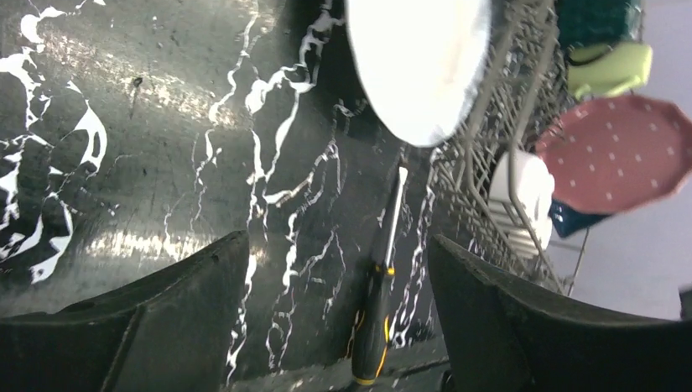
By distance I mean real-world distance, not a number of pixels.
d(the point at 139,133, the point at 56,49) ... 0.044 m
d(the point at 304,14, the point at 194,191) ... 0.129 m
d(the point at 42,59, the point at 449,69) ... 0.276 m
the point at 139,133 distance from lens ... 0.172 m
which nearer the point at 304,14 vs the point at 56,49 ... the point at 56,49
